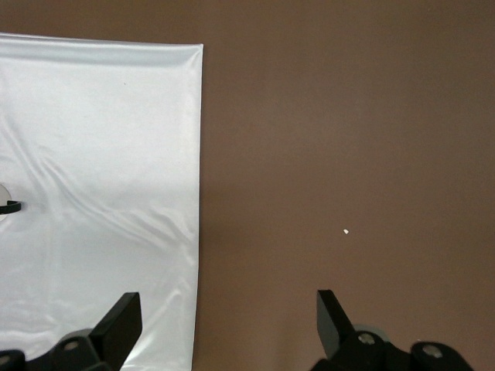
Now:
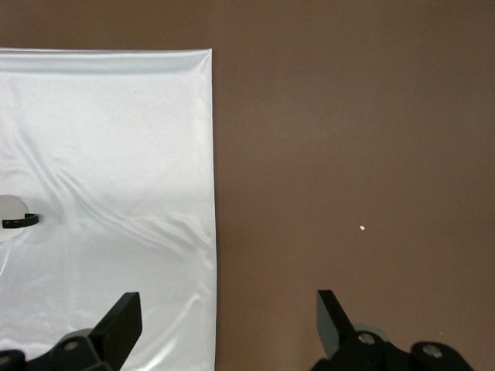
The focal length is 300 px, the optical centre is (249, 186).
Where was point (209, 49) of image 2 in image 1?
[201, 45]
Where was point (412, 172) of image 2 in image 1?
[398, 178]
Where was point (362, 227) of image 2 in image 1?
[346, 231]
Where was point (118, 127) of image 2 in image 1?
[106, 119]
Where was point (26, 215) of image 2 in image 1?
[9, 202]
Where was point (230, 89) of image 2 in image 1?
[220, 85]
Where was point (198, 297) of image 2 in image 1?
[178, 292]
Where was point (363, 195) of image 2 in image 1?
[348, 199]
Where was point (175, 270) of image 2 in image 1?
[156, 264]
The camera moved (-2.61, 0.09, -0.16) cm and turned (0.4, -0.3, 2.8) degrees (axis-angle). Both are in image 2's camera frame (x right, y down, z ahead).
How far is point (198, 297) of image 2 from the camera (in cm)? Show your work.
Same point in image 1: (178, 292)
Lens distortion: small
With the camera's turn undone = (178, 292) rotated by (-0.4, 0.3, -2.8) degrees = (185, 298)
Shift in x = 185 - 198 = -13 px
Pixels from centre = 185 - 249 = -64 px
Depth = (focal length * move right - pixels from centre * move ahead) / shift = (300 * (-2.61) - (-64) * (-0.16)) / (-13) = (-783 - 10.24) / (-13) = -793.24 / (-13) = 61.0 cm
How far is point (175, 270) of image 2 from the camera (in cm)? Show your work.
Same point in image 1: (156, 264)
Lens distortion: small
With the camera's turn undone = (156, 264) rotated by (-0.4, 0.3, -2.8) degrees = (162, 271)
Shift in x = 162 - 175 = -13 px
Pixels from centre = 162 - 249 = -87 px
Depth = (focal length * move right - pixels from centre * move ahead) / shift = (300 * (-2.61) - (-87) * (-0.16)) / (-13) = (-783 - 13.92) / (-13) = -796.92 / (-13) = 61.3 cm
